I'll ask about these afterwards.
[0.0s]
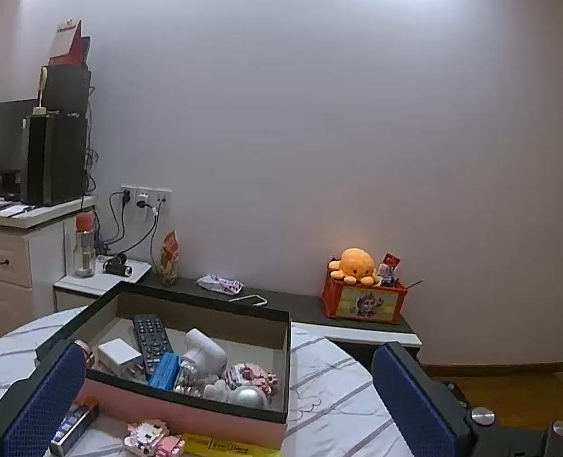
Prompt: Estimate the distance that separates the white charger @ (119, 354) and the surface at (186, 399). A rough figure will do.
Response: Around 135 millimeters

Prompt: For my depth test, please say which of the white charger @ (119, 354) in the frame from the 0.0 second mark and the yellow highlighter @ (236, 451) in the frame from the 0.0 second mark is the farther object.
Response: The white charger

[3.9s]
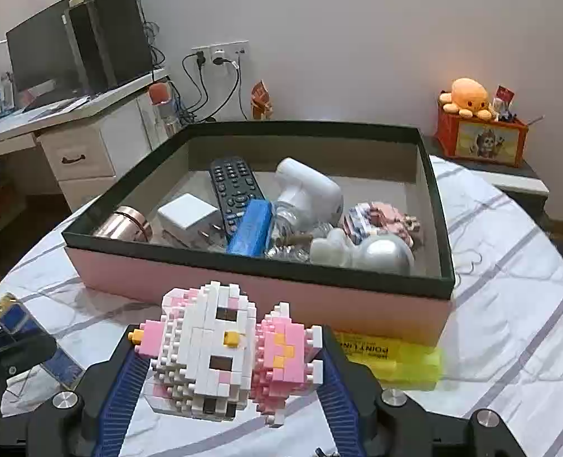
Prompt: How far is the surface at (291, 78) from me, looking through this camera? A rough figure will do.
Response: Around 1245 millimeters

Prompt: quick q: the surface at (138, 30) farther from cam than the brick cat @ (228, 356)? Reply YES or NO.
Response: YES

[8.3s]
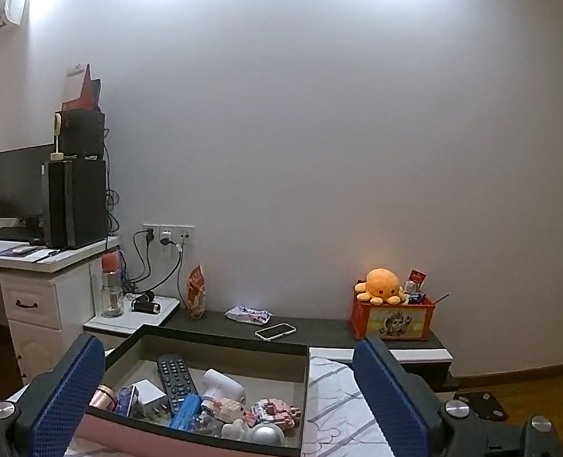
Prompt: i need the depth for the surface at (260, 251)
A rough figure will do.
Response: Around 1476 millimeters

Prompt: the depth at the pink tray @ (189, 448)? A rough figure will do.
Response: Around 283 millimeters

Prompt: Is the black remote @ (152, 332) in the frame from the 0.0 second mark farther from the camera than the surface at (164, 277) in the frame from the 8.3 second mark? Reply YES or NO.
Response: NO

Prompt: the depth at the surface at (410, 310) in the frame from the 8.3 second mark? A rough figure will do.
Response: Around 1277 millimeters

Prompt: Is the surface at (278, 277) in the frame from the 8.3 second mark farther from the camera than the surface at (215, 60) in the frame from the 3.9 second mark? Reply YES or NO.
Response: YES

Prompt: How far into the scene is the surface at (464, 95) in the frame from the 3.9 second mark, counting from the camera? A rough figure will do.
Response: Around 965 millimeters

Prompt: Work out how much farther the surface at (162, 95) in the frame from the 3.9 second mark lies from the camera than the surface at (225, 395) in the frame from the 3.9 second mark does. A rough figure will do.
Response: Around 1004 millimeters

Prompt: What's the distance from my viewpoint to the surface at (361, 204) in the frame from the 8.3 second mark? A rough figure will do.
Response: Around 1443 millimeters

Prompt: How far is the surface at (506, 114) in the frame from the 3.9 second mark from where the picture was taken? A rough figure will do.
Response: Around 1028 millimeters

